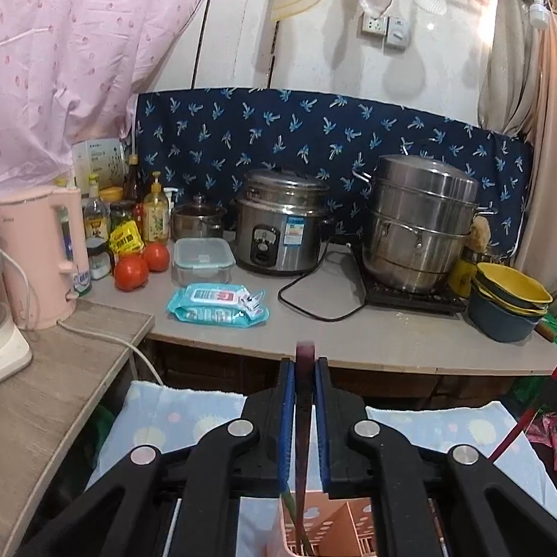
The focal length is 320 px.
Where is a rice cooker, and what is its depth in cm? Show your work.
Location: (283, 230)
Edges: (272, 274), (284, 174)
Span in the image = √((284 − 272)² + (274 − 174)²) = 101 px
Physical span ≈ 25.9 cm
Distance from the camera = focal length × physical span ÷ span in the image = 320 × 25.9 ÷ 101 = 82.1 cm
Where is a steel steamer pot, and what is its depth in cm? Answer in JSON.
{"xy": [422, 232], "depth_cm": 69.3}
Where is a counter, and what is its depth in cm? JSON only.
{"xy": [355, 341], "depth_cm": 63.3}
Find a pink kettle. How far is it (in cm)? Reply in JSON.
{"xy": [45, 258], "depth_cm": 41.5}
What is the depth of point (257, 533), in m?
0.273
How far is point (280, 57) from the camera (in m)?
0.922
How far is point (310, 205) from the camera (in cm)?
80.2
